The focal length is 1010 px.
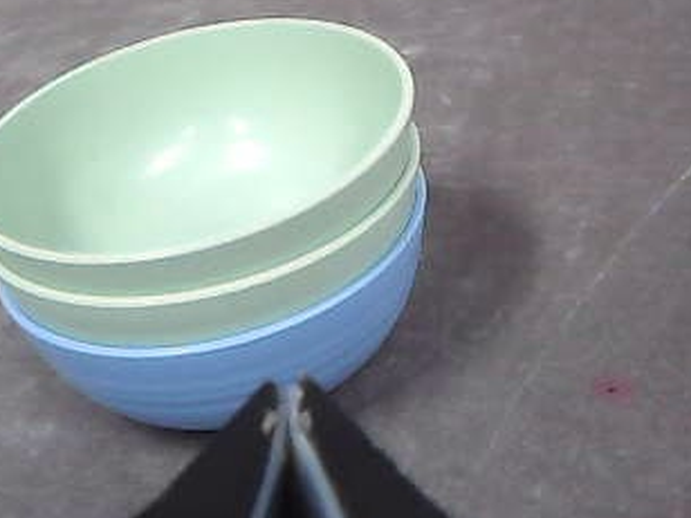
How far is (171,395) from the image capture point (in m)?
0.273

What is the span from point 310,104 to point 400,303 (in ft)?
0.290

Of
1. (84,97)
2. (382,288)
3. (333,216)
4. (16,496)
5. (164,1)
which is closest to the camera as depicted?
(333,216)

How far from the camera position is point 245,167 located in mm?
364

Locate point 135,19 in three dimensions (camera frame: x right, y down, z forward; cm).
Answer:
(-13.2, -15.2, 62.7)

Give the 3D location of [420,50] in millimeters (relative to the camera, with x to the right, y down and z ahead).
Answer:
(39, -108, 518)

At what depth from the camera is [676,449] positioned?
0.282 meters

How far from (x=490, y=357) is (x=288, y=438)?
216 mm

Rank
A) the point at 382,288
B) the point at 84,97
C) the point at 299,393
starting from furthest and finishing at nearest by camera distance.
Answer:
the point at 84,97 > the point at 382,288 > the point at 299,393

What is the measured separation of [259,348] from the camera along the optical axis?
0.266 meters

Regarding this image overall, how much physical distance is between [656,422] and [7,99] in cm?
40.2

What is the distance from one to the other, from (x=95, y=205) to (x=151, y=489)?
101mm

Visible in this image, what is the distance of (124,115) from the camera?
34.9 centimetres

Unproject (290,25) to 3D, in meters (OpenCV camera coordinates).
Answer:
(-0.019, -0.079, 0.338)

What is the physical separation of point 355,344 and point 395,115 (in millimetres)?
69

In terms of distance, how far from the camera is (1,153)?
1.015 feet

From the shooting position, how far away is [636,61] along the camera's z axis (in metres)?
0.470

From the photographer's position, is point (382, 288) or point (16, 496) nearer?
point (382, 288)

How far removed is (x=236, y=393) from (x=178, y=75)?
132 mm

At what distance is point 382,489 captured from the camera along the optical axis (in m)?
0.100

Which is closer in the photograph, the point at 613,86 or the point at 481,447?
the point at 481,447

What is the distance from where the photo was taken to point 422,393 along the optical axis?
12.37 inches

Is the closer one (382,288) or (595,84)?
(382,288)
